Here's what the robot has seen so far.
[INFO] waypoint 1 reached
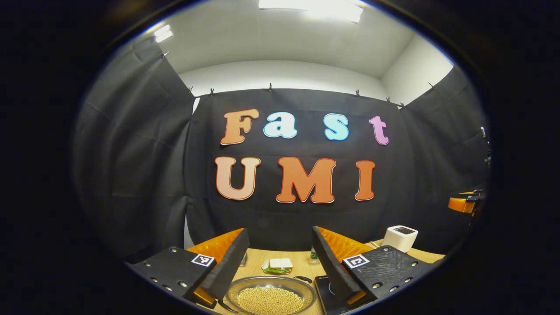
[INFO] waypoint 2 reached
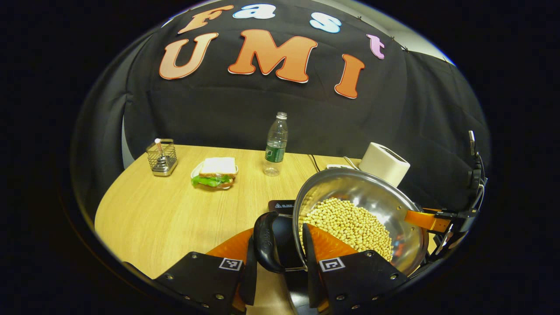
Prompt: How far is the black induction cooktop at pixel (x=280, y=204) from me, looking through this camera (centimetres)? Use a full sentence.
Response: The black induction cooktop at pixel (x=280, y=204) lies at roughly 26.9 centimetres from the camera.

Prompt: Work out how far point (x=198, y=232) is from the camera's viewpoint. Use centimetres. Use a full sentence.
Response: Looking through the camera, point (x=198, y=232) is about 21.7 centimetres away.

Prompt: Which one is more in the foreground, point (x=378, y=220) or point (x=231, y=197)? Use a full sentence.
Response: In the depth comparison of point (x=378, y=220) and point (x=231, y=197), the closer one is point (x=378, y=220).

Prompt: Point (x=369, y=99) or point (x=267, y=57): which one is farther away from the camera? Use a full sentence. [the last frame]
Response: Of point (x=369, y=99) and point (x=267, y=57), the camera is farther from point (x=369, y=99).

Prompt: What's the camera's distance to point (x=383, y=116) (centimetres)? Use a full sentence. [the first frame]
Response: Relative to the camera, point (x=383, y=116) sits at a depth of 79.5 centimetres.

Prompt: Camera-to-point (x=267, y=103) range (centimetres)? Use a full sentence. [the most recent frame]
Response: From the lens, point (x=267, y=103) is about 57.6 centimetres away.

